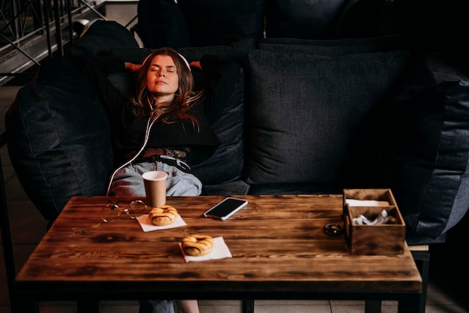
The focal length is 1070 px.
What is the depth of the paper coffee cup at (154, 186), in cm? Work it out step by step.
Opposite edges: (154, 170), (154, 207)
Real size ≈ 11.3 cm
Size in pixels = 207 - 170 = 37 px
Depth = focal length · real size / size in pixels = 1070 · 11.3 / 37 = 326.8 cm
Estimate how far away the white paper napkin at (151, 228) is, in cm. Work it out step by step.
Opposite edges: (139, 224), (182, 218)
Real size ≈ 13.1 cm
Size in pixels = √((182 - 139)² + (224 - 218)²) = 43 px
Depth = focal length · real size / size in pixels = 1070 · 13.1 / 43 = 326.0 cm
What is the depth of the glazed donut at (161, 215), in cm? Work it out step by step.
Opposite edges: (148, 214), (178, 214)
Real size ≈ 9.0 cm
Size in pixels = 178 - 148 = 30 px
Depth = focal length · real size / size in pixels = 1070 · 9.0 / 30 = 321.0 cm
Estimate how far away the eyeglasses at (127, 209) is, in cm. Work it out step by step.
Opposite edges: (100, 212), (147, 206)
Real size ≈ 14.8 cm
Size in pixels = √((147 - 100)² + (212 - 206)²) = 47 px
Depth = focal length · real size / size in pixels = 1070 · 14.8 / 47 = 336.9 cm
